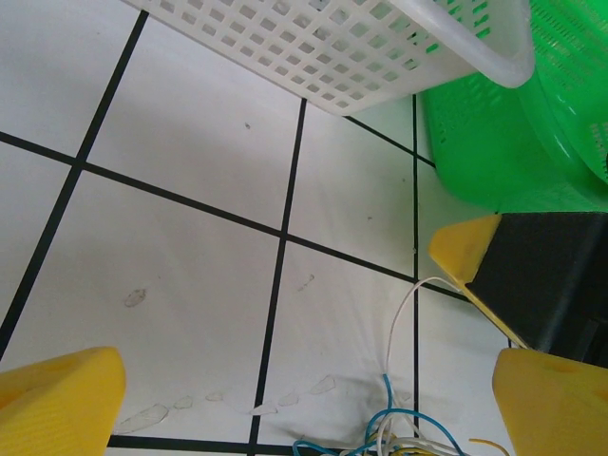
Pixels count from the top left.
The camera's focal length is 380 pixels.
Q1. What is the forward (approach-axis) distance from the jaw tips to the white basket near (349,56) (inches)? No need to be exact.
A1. about 5 inches

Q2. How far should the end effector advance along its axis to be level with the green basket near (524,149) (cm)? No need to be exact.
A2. about 15 centimeters

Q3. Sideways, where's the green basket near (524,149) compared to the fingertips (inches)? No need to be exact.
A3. right: 5 inches

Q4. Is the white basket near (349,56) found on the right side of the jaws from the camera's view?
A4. yes

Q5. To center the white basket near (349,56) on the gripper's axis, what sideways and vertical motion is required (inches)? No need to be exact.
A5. right: 1 inch, up: 3 inches

